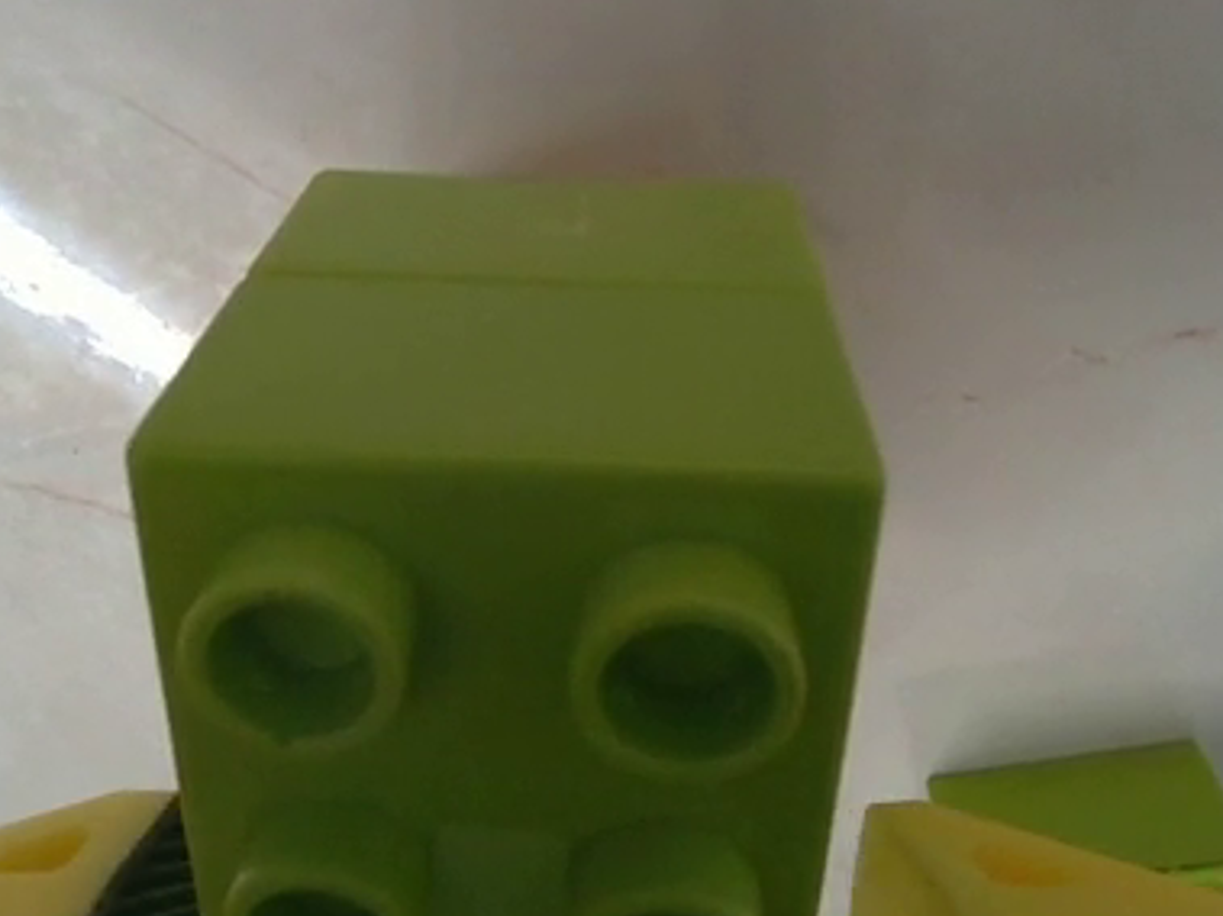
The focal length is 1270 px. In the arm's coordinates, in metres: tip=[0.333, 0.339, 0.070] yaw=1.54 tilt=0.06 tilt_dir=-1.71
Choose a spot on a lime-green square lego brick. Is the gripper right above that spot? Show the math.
Lime-green square lego brick: at (363, 220)
Spot straight below the gripper: (528, 850)
Error right in the picture ≈ -0.012 m
Error up in the picture ≈ 0.044 m
Picture right, in the arm's axes = (cos(yaw), sin(yaw)) = (cos(1.54), sin(1.54)) = (0.031, 1.000)
Picture up, in the arm's axes = (-sin(yaw), cos(yaw)) = (-1.000, 0.031)
Move = error right × picture right + error up × picture up = -0.012 × (0.031, 1.000) + 0.044 × (-1.000, 0.031) = (-0.044, -0.011) m
New position = tip + move = (0.333, 0.339) + (-0.044, -0.011) = (0.289, 0.328) m
Length of the move = √((-0.044)² + (-0.011)²) = 0.045 m
Lined up (within 0.02 m)? 0.045 ≥ 0.02, so no
